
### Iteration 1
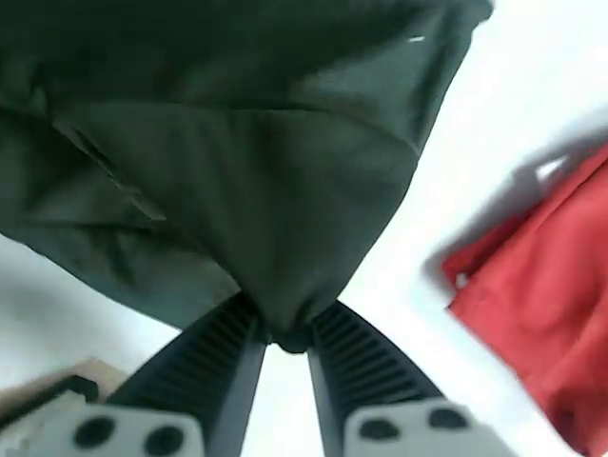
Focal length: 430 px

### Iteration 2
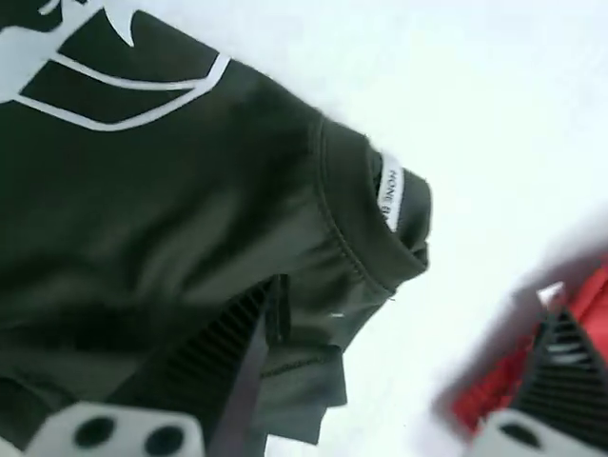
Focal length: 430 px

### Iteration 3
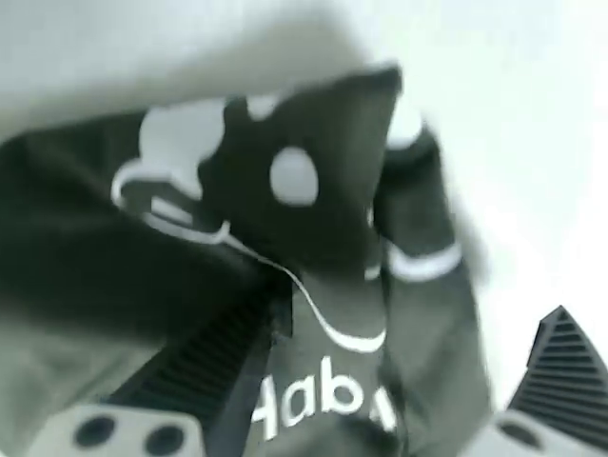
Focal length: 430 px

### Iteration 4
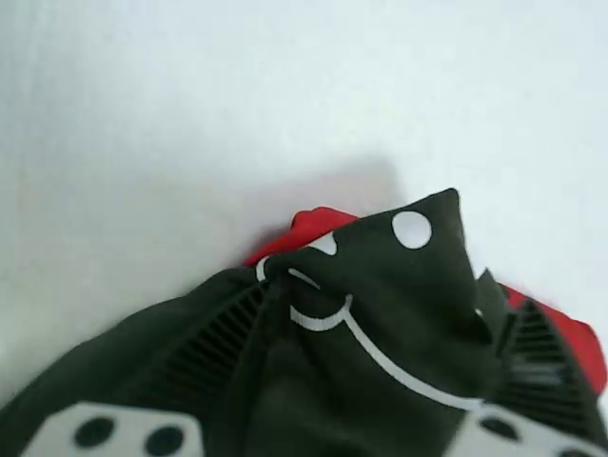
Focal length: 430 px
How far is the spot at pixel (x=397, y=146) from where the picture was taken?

6 inches

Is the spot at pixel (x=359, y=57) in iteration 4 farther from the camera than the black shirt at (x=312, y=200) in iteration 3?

yes

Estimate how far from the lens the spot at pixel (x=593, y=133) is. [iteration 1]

9 inches

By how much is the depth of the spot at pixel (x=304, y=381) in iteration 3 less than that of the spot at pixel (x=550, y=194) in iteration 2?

4 inches

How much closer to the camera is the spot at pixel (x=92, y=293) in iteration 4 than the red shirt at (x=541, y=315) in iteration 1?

4 inches

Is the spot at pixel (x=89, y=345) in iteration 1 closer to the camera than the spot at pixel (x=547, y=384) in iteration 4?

no

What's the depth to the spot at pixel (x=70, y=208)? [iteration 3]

4 inches

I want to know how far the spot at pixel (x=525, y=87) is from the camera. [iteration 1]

8 inches

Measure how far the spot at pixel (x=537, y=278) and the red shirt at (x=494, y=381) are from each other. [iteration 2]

2 inches

